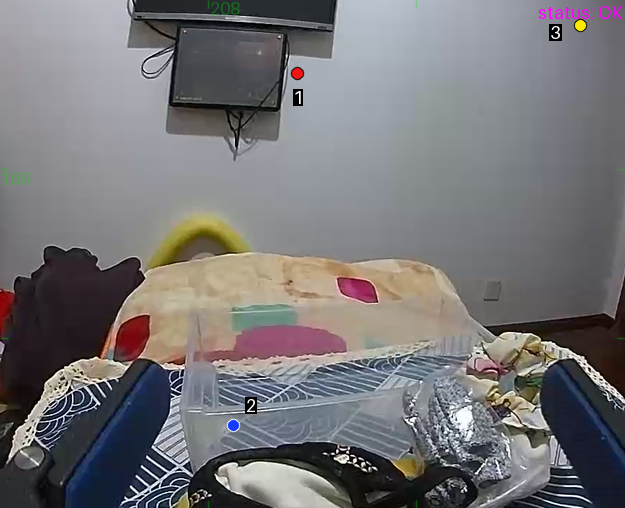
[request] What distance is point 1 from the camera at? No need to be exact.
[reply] 1.6 metres.
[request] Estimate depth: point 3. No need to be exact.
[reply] 1.7 metres.
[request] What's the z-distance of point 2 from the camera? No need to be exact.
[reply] 0.3 metres.
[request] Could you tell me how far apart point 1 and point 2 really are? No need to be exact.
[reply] 1.5 metres.
